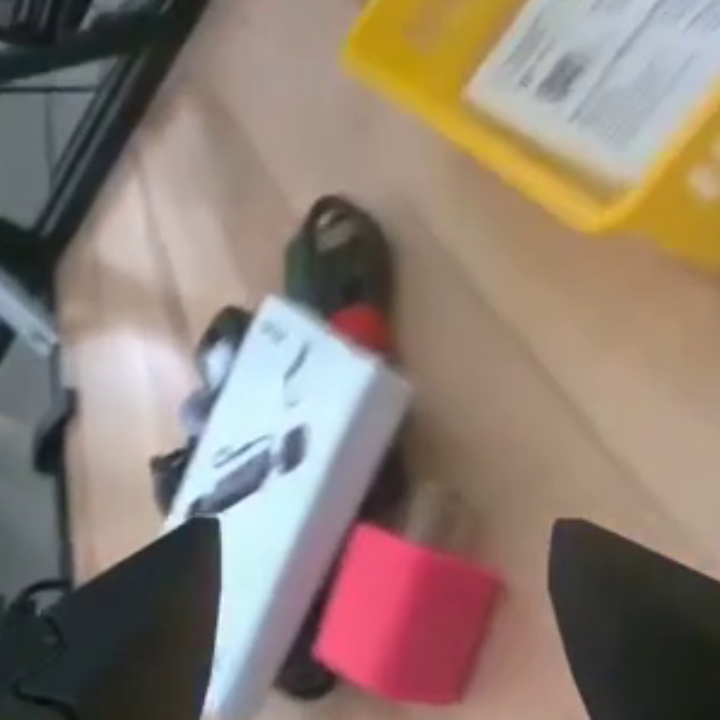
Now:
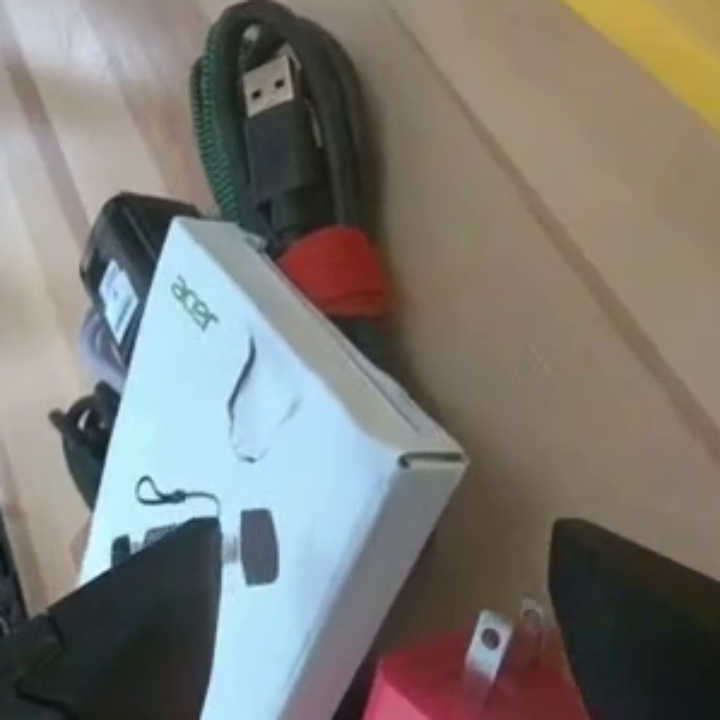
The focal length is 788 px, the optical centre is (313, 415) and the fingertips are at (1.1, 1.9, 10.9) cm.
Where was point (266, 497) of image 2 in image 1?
[302, 419]
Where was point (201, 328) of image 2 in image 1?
[275, 344]
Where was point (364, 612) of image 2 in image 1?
[351, 480]
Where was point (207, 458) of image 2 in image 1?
[267, 415]
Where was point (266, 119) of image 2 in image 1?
[328, 255]
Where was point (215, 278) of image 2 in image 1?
[287, 315]
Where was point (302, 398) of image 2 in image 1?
[330, 360]
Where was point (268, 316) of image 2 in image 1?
[317, 326]
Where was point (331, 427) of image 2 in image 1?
[344, 366]
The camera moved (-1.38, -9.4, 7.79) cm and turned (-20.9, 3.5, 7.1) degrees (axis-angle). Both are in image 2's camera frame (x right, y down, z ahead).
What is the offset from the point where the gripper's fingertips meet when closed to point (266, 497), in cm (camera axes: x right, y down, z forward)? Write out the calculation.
Same point in image 1: (302, 419)
Lens distortion: small
Corrected for the turn = (302, 419) rotated by (20.9, -3.5, -7.1) degrees = (233, 124)
Shift in y = 124 - 497 = -373 px
Pixels from centre = 124 - 415 = -291 px
Depth = (focal length * move down - pixels from centre * move ahead) / shift = (788 * (-9.4) - (-291) * 7.79) / (-373) = (-7407.2 - (-2266.89)) / (-373) = -5140.31 / (-373) = 13.8 cm
Right of the camera = (x - centre x) * depth / focal length = (266 - 313) * 13.8 / 788 = -0.8 cm
Down from the camera = (y - centre y) * depth / focal length = (497 - 415) * 13.8 / 788 = 1.4 cm
Offset = (right, down, depth) - fingertips = (-0.8, 1.4, 13.8) - (1.1, 1.9, 10.9) = (-1.9, -0.5, 2.9) cm
Between the fingers? no
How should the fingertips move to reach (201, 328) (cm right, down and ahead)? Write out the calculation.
Same point in image 1: (275, 344)
Lens distortion: small
Corrected for the turn = (275, 344) rotated by (20.9, -3.5, -7.1) degrees = (191, 39)
Shift in y = 39 - 328 = -289 px
Pixels from centre = 39 - 415 = -376 px
Depth = (focal length * move down - pixels from centre * move ahead) / shift = (788 * (-9.4) - (-376) * 7.79) / (-289) = (-7407.2 - (-2929.04)) / (-289) = -4478.16 / (-289) = 15.5 cm
Right of the camera = (x - centre x) * depth / focal length = (201 - 313) * 15.5 / 788 = -2.2 cm
Down from the camera = (y - centre y) * depth / focal length = (328 - 415) * 15.5 / 788 = -1.7 cm
Offset = (right, down, depth) - fingertips = (-2.2, -1.7, 15.5) - (1.1, 1.9, 10.9) = (-3.3, -3.6, 4.6) cm
Between the fingers? no
